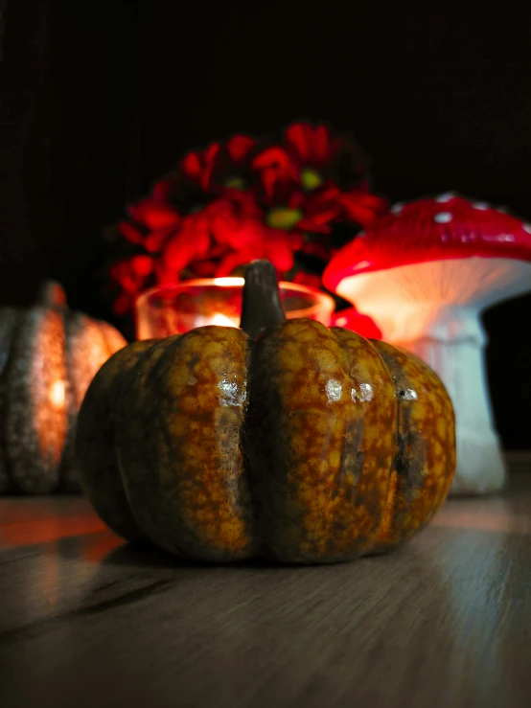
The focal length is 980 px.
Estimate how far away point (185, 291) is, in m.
0.355
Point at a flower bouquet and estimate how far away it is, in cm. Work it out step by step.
Pixel: (245, 213)
Edge pixels: (115, 255), (366, 172)
Span in the image = √((366 − 115)² + (255 − 172)²) = 264 px
Physical span ≈ 12.3 cm
Depth = focal length × physical span ÷ span in the image = 980 × 12.3 ÷ 264 = 45.7 cm
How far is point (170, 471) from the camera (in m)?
0.253
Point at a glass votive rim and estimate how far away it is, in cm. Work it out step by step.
Pixel: (238, 282)
Edge pixels: (140, 293), (334, 301)
Span in the image = √((334 − 140)² + (301 − 293)²) = 194 px
Physical span ≈ 7.1 cm
Depth = focal length × physical span ÷ span in the image = 980 × 7.1 ÷ 194 = 35.9 cm
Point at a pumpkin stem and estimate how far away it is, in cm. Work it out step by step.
Pixel: (261, 299)
Edge pixels: (256, 336), (263, 261)
Span in the image = √((263 − 256)² + (336 − 261)²) = 75 px
Physical span ≈ 2.3 cm
Depth = focal length × physical span ÷ span in the image = 980 × 2.3 ÷ 75 = 30.1 cm
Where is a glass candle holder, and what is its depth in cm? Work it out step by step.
Pixel: (216, 305)
Edge pixels: (135, 310), (331, 299)
Span in the image = √((331 − 135)² + (310 − 299)²) = 196 px
Physical span ≈ 7.2 cm
Depth = focal length × physical span ÷ span in the image = 980 × 7.2 ÷ 196 = 36.0 cm
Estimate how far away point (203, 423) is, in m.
0.253
